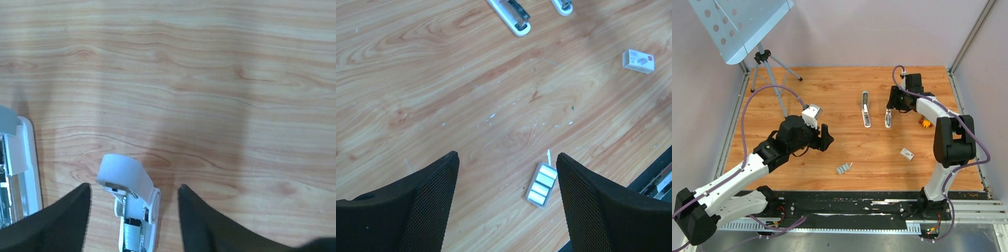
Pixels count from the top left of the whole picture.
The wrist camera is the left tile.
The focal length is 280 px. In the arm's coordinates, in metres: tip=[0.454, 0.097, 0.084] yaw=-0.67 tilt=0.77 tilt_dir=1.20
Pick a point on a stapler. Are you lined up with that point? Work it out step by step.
Stapler: at (5, 167)
Spot straight below the gripper: (133, 189)
Offset right in the image ≈ -0.111 m
Offset up in the image ≈ 0.000 m
Image right, in the arm's axes = (cos(yaw), sin(yaw)) = (cos(-0.67), sin(-0.67)) = (0.784, -0.621)
Image up, in the arm's axes = (-sin(yaw), cos(yaw)) = (0.621, 0.784)
Move = offset right × image right + offset up × image up = -0.111 × (0.784, -0.621) + 0.000 × (0.621, 0.784) = (-0.087, 0.069) m
Target = tip + move = (0.454, 0.097) + (-0.087, 0.069) = (0.367, 0.166) m
Length of the move = √((-0.087)² + 0.069²) = 0.111 m
Lined up (within 0.02 m)? 0.111 ≥ 0.02, so no
